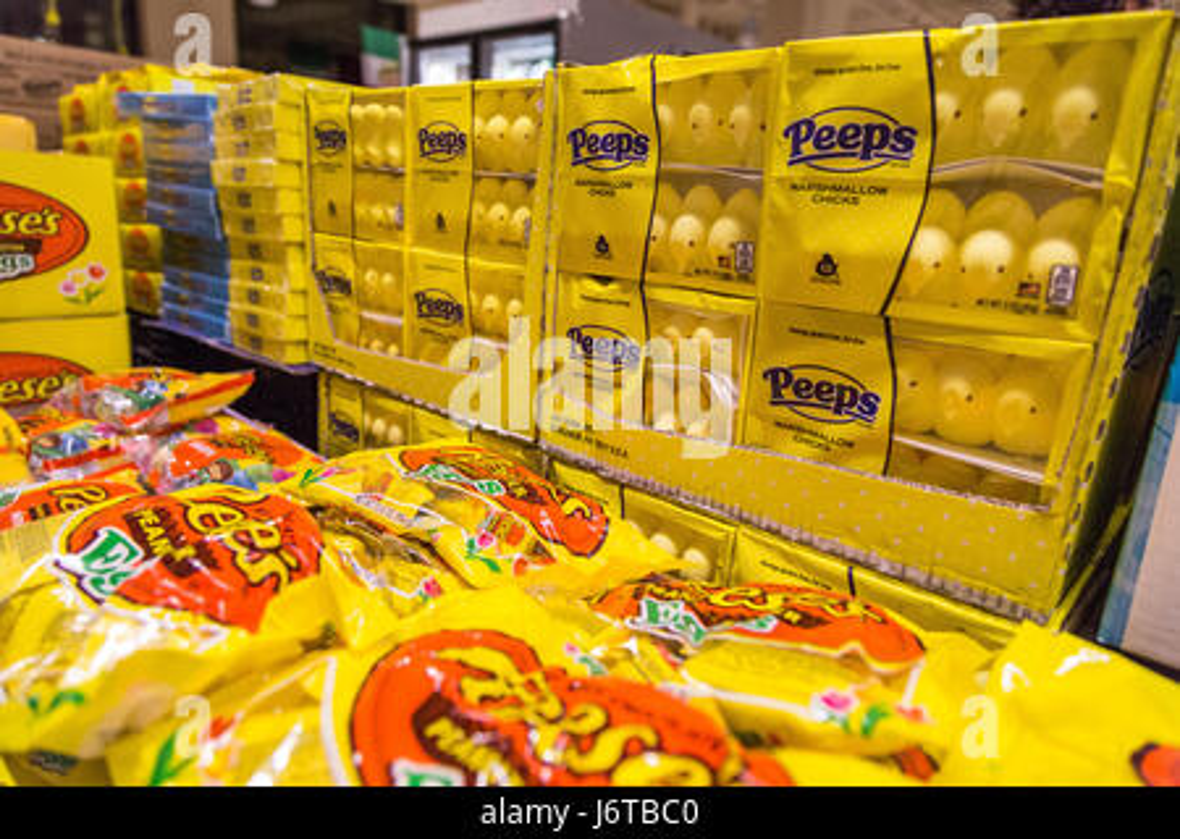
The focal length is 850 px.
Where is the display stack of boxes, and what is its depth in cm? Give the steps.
Location: (428, 245)
Edges: (402, 439), (428, 87)
Apparent size = √((428 - 402)² + (439 - 87)²) = 353 px
Physical size ≈ 23.6 cm
Distance = focal length · physical size / apparent size = 850 · 23.6 / 353 = 56.8 cm
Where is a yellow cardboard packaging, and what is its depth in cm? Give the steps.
Location: (711, 169)
Edges: (698, 287), (722, 56)
Apparent size = √((722 - 698)² + (287 - 56)²) = 232 px
Physical size ≈ 11.4 cm
Distance = focal length · physical size / apparent size = 850 · 11.4 / 232 = 41.8 cm
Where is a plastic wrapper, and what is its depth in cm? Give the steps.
Location: (441, 714)
Edges: (111, 751), (709, 714)
Apparent size = √((709 - 111)² + (751 - 714)²) = 599 px
Physical size ≈ 20.7 cm
Distance = focal length · physical size / apparent size = 850 · 20.7 / 599 = 29.4 cm
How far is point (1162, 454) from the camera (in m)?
0.355
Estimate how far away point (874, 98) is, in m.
0.356
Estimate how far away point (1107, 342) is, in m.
0.327
